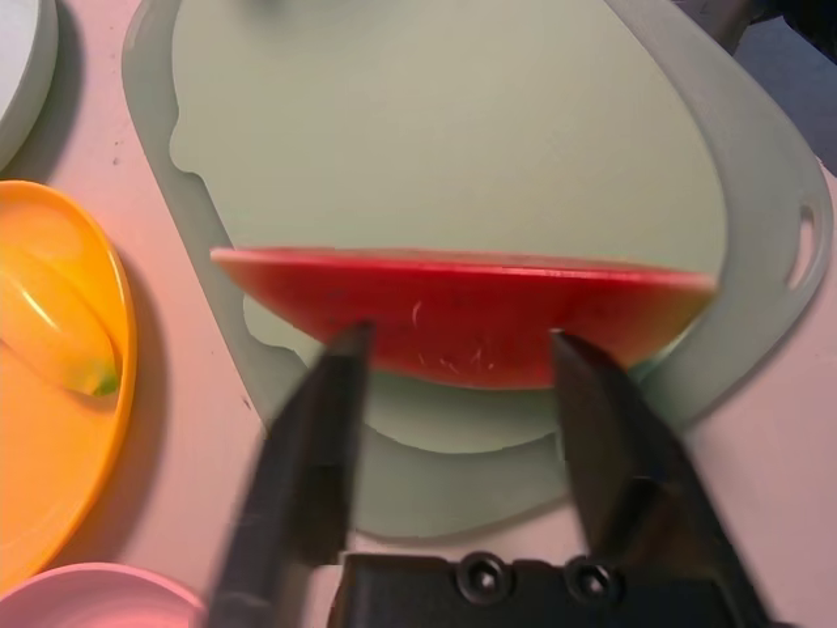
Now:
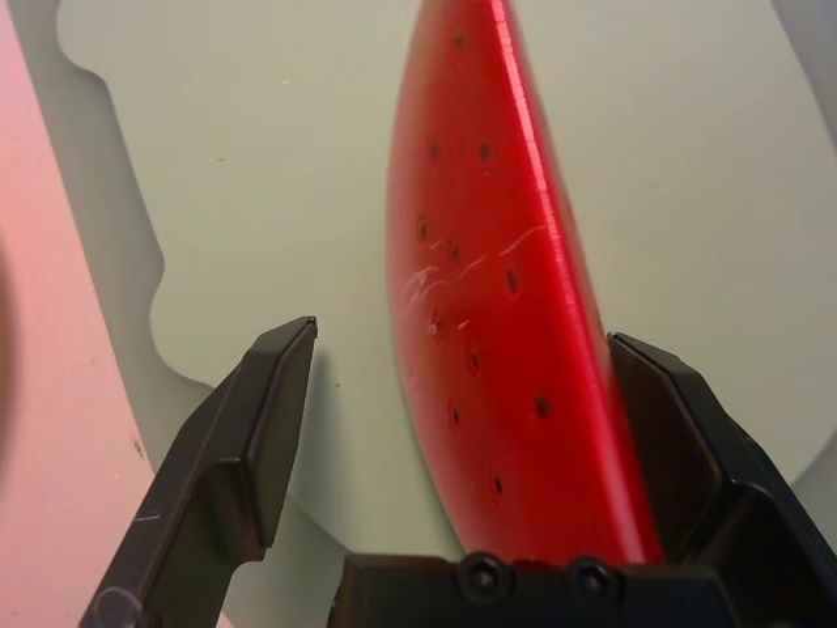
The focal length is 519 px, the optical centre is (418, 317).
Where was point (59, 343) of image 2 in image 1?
[190, 344]
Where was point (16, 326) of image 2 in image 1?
[164, 339]
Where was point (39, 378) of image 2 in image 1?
[181, 370]
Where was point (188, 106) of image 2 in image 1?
[251, 176]
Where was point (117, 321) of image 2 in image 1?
[223, 322]
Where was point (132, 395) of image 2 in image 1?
[239, 369]
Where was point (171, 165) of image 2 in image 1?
[245, 215]
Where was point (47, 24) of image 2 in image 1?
[163, 150]
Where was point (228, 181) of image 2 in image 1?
[281, 216]
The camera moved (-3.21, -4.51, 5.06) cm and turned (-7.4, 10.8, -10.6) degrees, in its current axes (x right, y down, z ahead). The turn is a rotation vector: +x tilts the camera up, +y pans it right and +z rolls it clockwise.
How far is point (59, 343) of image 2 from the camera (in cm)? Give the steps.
Match in image 1: (190, 344)
Lens distortion: small
Without the rotation = (190, 344) rotated by (7.4, -10.8, 10.6) degrees = (65, 219)
Disparity in y = 219 − 343 = -124 px
Pixels from centre = 219 − 317 = -98 px
Depth = (focal length × move down − pixels from centre × move ahead) ÷ disparity = (519 × (-4.51) − (-98) × 5.06) ÷ (-124) = (-2340.69 − (-495.88)) ÷ (-124) = -1844.81 ÷ (-124) = 14.9 cm
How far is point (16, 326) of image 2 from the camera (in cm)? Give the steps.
Match in image 1: (164, 339)
Lens distortion: small
Without the rotation = (164, 339) rotated by (7.4, -10.8, 10.6) degrees = (33, 207)
Disparity in y = 207 − 326 = -119 px
Pixels from centre = 207 − 317 = -110 px
Depth = (focal length × move down − pixels from centre × move ahead) ÷ disparity = (519 × (-4.51) − (-110) × 5.06) ÷ (-119) = (-2340.69 − (-556.6)) ÷ (-119) = -1784.09 ÷ (-119) = 15.0 cm
